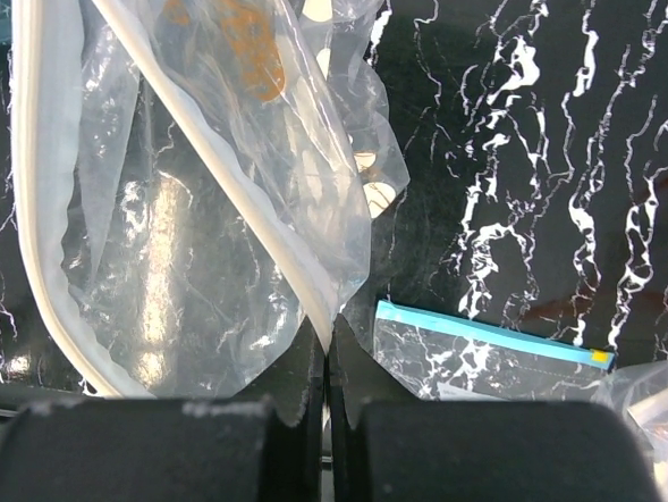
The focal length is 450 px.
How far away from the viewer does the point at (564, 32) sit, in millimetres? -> 369 millimetres
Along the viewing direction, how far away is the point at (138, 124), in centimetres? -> 37.4 centimetres
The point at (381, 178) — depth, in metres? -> 0.380 metres
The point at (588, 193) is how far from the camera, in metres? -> 0.389 metres
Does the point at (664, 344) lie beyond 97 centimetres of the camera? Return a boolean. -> False
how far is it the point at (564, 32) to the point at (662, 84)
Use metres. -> 0.097 metres
